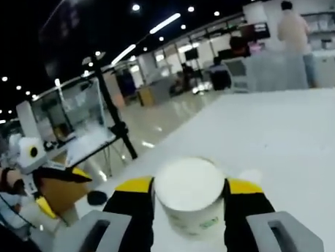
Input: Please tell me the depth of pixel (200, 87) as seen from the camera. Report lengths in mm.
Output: approx. 4849 millimeters
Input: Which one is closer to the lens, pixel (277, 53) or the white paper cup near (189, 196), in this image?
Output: the white paper cup near (189, 196)
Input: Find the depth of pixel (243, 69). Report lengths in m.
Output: approx. 1.732 meters
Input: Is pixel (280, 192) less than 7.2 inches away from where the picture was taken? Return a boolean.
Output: false
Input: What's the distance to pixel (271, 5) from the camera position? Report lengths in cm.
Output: approx. 278.1 centimeters
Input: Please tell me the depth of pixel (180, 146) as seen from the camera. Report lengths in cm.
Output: approx. 67.9 centimeters
